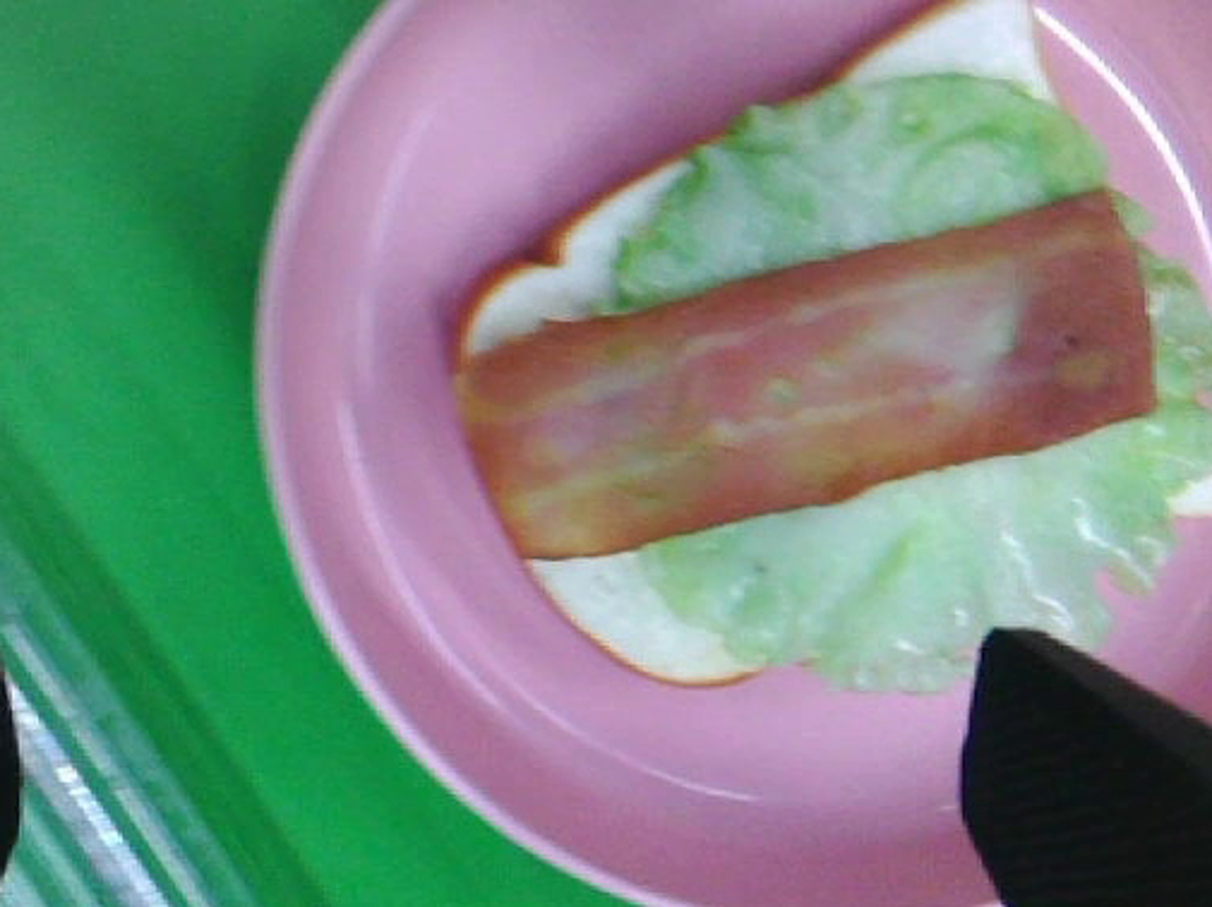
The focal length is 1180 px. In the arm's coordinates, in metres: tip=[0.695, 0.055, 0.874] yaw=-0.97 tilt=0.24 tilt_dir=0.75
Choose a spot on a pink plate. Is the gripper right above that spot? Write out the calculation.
Pink plate: pixel (594, 27)
Spot straight below the gripper: (498, 494)
Error right in the image ~ 0.017 m
Error up in the image ~ 0.092 m
Image right, in the arm's axes = (cos(yaw), sin(yaw)) = (cos(-0.97), sin(-0.97)) = (0.565, -0.825)
Image up, in the arm's axes = (-sin(yaw), cos(yaw)) = (0.825, 0.565)
Move = error right * image right + error up * image up = 0.017 * (0.565, -0.825) + 0.092 * (0.825, 0.565) = (0.086, 0.038) m
New position = tip + move = (0.695, 0.055) + (0.086, 0.038) = (0.781, 0.093) m
Length of the move = sqrt(0.086**2 + 0.038**2) = 0.094 m
Lined up (within 0.02 m)? 0.094 >= 0.02, so no
